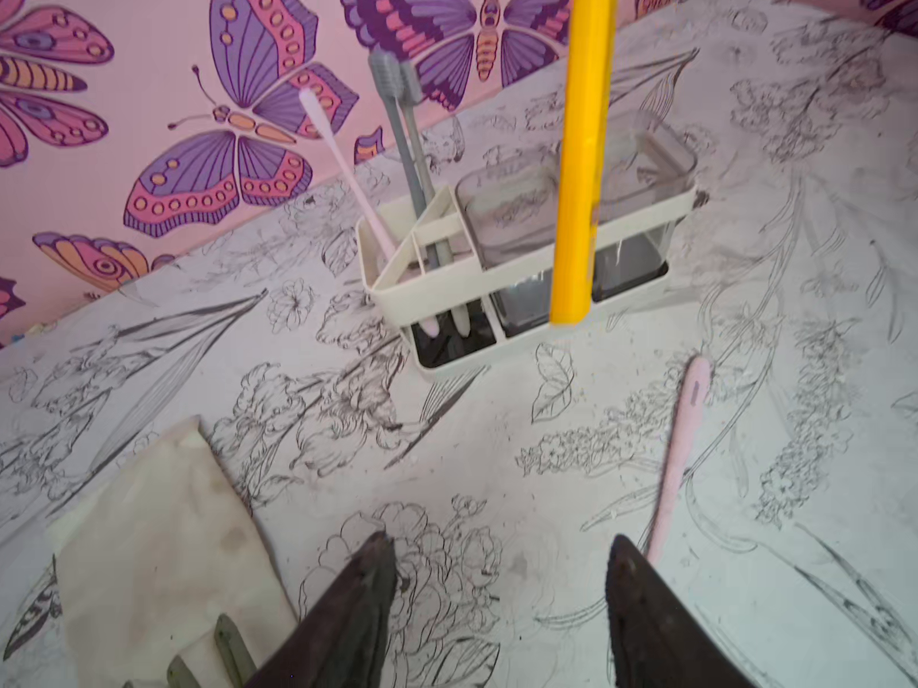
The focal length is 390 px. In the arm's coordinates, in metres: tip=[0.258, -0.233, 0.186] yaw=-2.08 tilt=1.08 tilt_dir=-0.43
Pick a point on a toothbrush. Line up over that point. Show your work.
Toothbrush: at (344, 168)
Going straight down, the gripper lands at: (544, 594)
Offset right in the picture ~ -0.105 m
Offset up in the picture ~ 0.214 m
Picture right, in the arm's axes = (cos(yaw), sin(yaw)) = (cos(-2.08), sin(-2.08)) = (-0.487, -0.873)
Picture up, in the arm's axes = (-sin(yaw), cos(yaw)) = (0.873, -0.487)
Move = offset right * picture right + offset up * picture up = -0.105 * (-0.487, -0.873) + 0.214 * (0.873, -0.487) = (0.238, -0.013) m
Target = tip + move = (0.258, -0.233) + (0.238, -0.013) = (0.496, -0.246) m
Length of the move = sqrt(0.238**2 + (-0.013)**2) = 0.238 m
Lined up before moving (within 0.02 m)? 0.238 >= 0.02, so no
